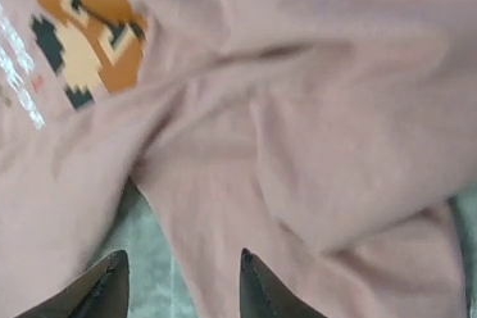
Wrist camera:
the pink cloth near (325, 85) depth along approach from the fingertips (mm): 99
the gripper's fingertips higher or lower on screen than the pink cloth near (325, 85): lower
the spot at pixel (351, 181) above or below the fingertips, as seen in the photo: above
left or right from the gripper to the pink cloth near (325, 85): right
